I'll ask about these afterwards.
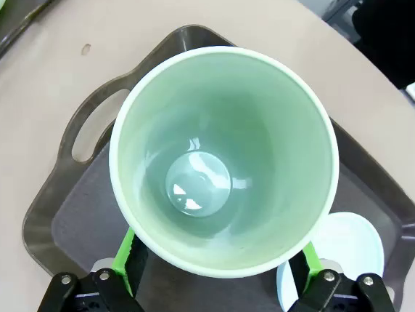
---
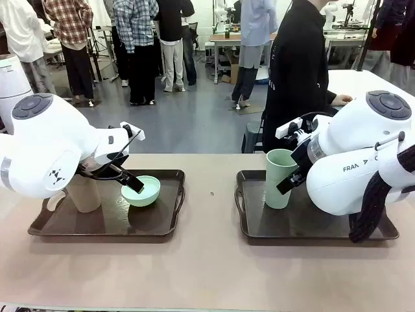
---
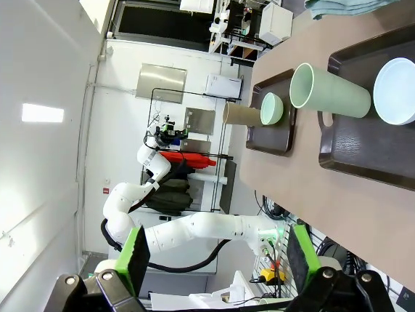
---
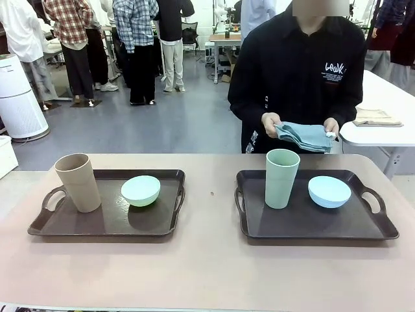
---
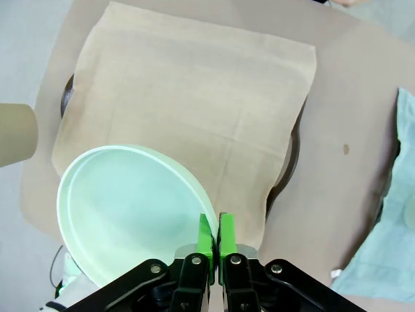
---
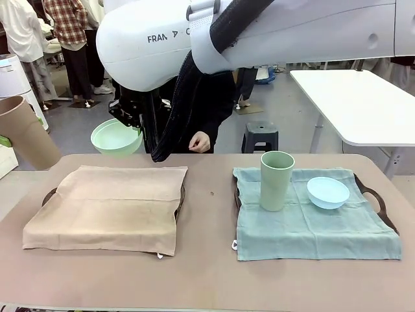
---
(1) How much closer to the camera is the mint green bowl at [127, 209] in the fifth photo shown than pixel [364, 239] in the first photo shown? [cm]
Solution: 4.3 centimetres
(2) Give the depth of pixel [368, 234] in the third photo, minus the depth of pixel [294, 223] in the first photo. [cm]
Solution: 33.6 centimetres
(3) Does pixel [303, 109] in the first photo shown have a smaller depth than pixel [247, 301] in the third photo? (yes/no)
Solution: yes
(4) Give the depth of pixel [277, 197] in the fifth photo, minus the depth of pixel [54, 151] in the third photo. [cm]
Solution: -243.9 centimetres
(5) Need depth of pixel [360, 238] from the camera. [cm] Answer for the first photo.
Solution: 21.1 centimetres
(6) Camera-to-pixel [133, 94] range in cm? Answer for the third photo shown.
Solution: 423.9 centimetres
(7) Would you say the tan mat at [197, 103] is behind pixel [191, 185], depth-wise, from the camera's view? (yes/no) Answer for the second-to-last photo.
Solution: yes
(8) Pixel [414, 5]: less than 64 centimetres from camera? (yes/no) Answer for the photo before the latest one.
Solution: no
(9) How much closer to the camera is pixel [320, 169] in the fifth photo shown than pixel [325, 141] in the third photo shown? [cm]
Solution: 19.9 centimetres
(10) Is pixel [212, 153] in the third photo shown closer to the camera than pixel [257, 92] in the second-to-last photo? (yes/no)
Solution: no
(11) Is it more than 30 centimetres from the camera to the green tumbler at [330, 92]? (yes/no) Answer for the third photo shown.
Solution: yes
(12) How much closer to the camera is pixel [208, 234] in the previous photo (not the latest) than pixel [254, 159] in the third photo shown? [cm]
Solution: 98.0 centimetres
